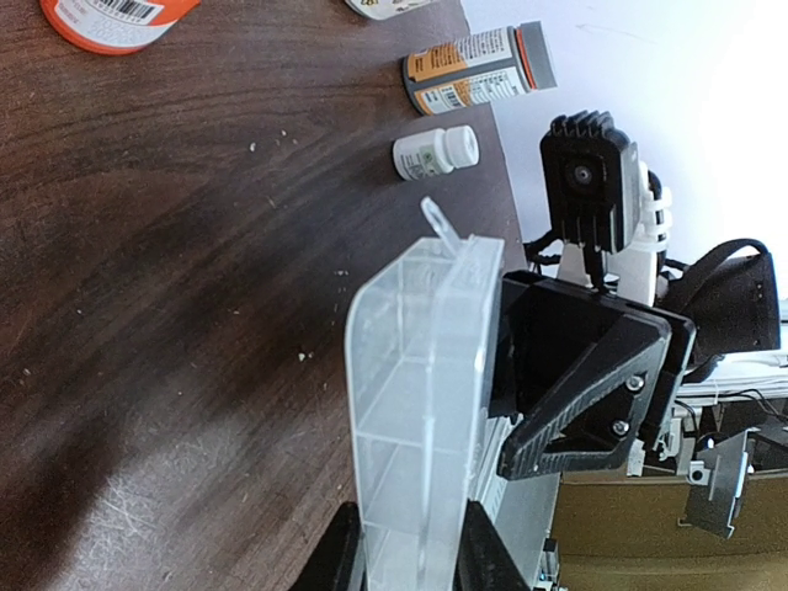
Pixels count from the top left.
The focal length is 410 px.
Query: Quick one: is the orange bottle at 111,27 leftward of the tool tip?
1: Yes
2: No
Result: 1
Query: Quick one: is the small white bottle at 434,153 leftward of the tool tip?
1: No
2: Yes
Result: 1
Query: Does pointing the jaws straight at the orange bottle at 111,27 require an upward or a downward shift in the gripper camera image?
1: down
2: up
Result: 2
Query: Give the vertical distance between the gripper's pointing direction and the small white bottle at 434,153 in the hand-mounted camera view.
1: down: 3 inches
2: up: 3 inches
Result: 2
